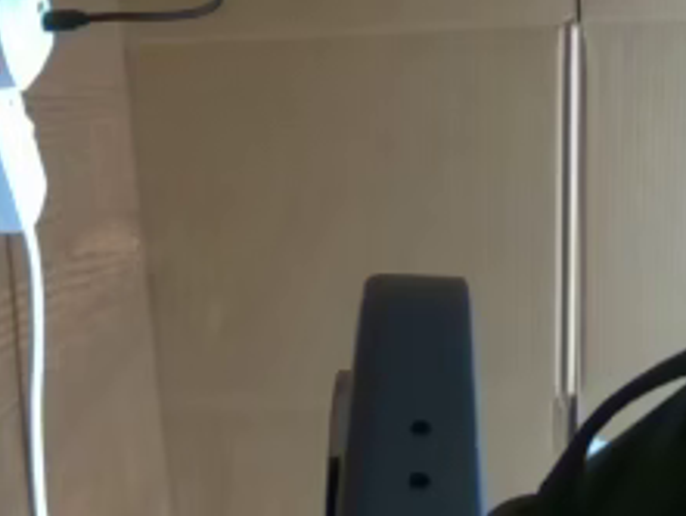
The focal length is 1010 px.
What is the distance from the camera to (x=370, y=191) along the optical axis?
104.6 centimetres

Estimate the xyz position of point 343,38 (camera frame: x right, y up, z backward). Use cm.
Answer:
(0.0, 21.6, -102.3)

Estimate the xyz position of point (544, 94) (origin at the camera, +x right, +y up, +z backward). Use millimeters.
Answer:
(202, 162, -1027)

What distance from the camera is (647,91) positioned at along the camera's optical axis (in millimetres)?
1024

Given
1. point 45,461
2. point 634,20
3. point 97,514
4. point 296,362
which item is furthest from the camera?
point 296,362

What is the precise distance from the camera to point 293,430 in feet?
3.582

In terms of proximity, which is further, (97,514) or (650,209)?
(650,209)

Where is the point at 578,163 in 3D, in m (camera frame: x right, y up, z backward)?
(0.240, 0.095, -1.037)

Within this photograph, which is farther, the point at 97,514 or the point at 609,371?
the point at 609,371

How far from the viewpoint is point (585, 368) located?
107.4cm

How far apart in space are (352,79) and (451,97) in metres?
0.101

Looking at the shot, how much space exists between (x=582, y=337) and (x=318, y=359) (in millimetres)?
281

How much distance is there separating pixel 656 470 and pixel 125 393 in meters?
0.743

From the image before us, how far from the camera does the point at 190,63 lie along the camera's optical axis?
40.44 inches

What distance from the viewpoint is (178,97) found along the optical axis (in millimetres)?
1032

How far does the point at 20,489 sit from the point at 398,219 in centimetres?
52.6

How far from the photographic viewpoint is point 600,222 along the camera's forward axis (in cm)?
104.6

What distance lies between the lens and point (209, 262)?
1059 millimetres

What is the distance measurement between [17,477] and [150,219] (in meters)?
0.455

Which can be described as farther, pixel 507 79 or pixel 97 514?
pixel 507 79

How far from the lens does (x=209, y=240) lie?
1.055 meters

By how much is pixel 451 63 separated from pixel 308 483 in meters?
0.472

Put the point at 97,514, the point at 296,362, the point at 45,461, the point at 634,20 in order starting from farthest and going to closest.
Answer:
1. the point at 296,362
2. the point at 634,20
3. the point at 97,514
4. the point at 45,461
